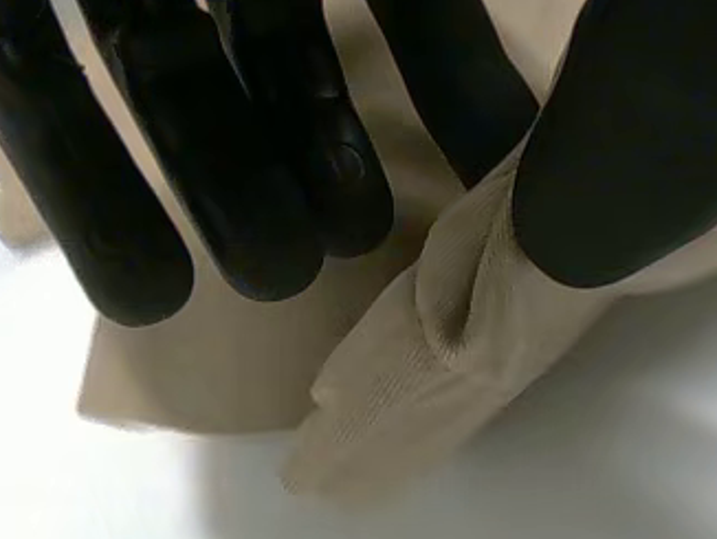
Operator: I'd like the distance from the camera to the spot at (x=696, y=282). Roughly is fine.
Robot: 0.19 m
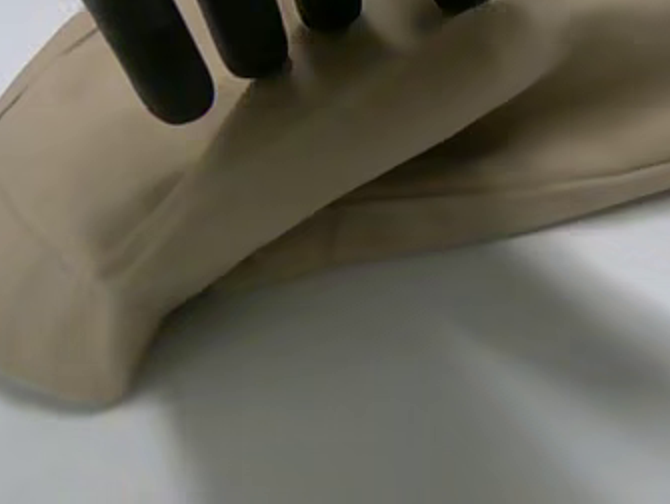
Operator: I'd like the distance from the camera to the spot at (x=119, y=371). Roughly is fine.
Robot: 0.22 m
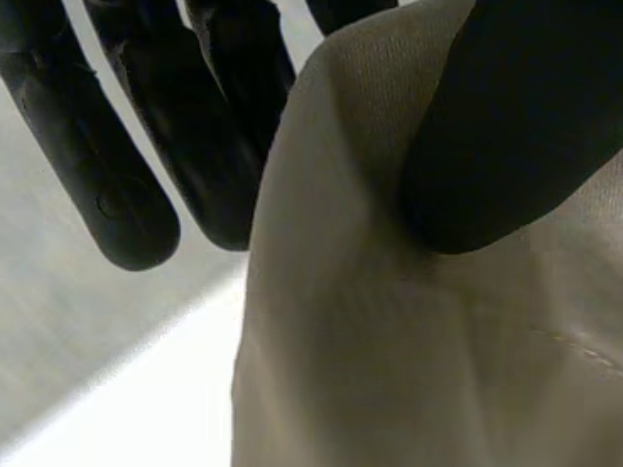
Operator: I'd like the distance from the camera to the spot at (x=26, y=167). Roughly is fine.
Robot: 0.60 m
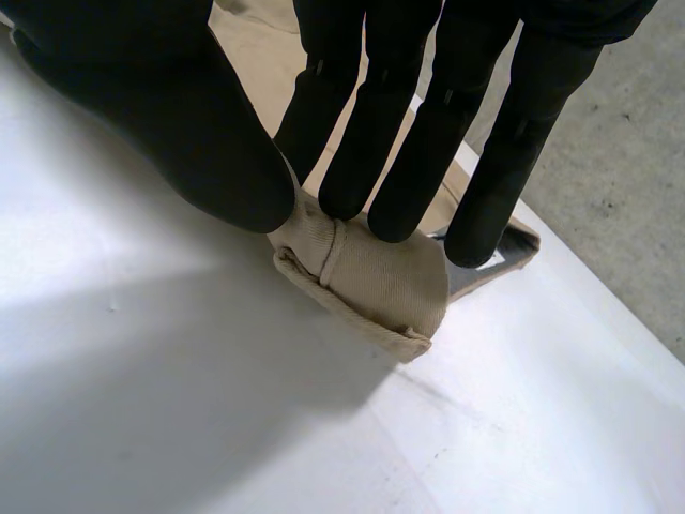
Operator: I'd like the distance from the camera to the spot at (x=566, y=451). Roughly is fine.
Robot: 0.24 m
